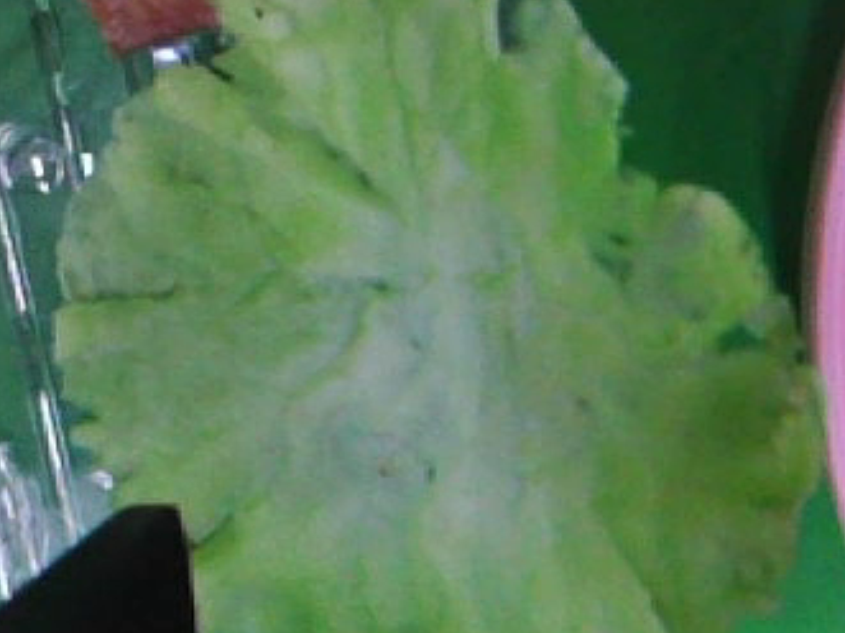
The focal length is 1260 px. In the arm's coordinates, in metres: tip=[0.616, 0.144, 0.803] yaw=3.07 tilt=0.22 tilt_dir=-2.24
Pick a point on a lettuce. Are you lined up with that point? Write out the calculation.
Lettuce: pixel (417, 470)
Going straight down, the gripper lands at: (502, 488)
Gap right in the image ≈ -0.009 m
Gap up in the image ≈ -0.005 m
Image right, in the arm's axes = (cos(yaw), sin(yaw)) = (cos(3.07), sin(3.07)) = (-0.997, 0.072)
Image up, in the arm's axes = (-sin(yaw), cos(yaw)) = (-0.072, -0.997)
Move = gap right · image right + gap up · image up = -0.009 · (-0.997, 0.072) + (-0.005) · (-0.072, -0.997) = (0.009, 0.004) m
New position = tip + move = (0.616, 0.144) + (0.009, 0.004) = (0.625, 0.148) m
Length of the move = √(0.009² + 0.004²) = 0.010 m
Lined up (within 0.02 m)? 0.010 < 0.02, so yes
